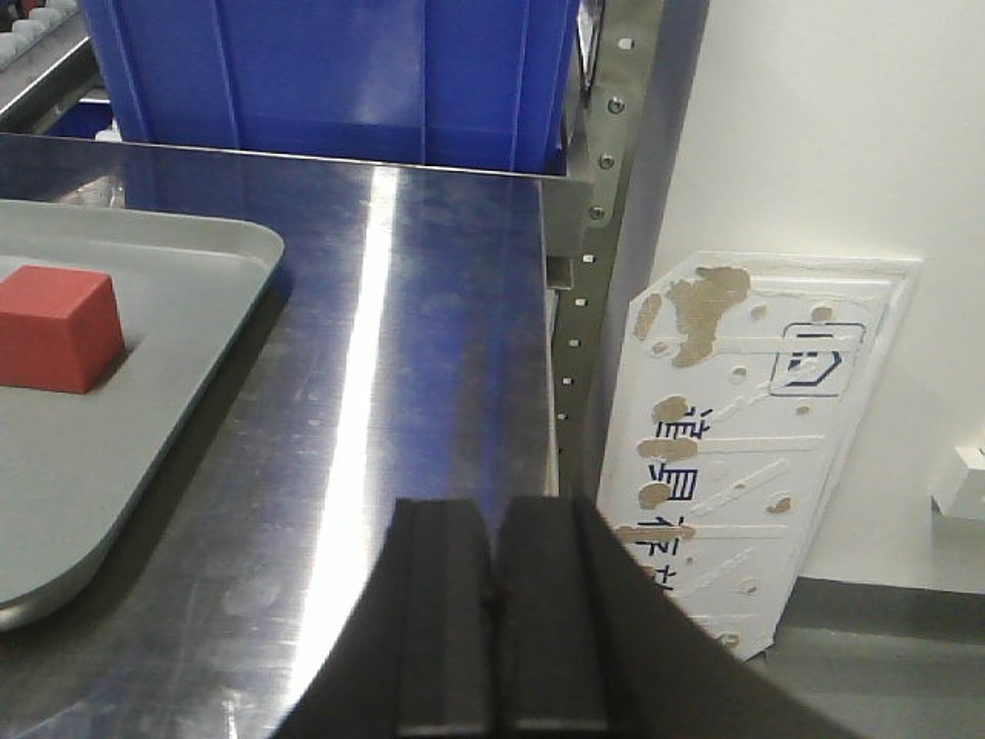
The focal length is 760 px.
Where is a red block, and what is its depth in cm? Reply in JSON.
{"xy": [54, 327], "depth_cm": 27.4}
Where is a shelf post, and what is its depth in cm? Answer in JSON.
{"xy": [608, 202], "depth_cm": 69.9}
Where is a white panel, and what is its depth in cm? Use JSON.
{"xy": [754, 433], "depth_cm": 92.4}
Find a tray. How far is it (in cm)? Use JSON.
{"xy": [233, 254], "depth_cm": 39.2}
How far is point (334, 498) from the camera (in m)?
0.270
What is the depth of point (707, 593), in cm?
107.8
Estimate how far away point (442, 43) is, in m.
0.506
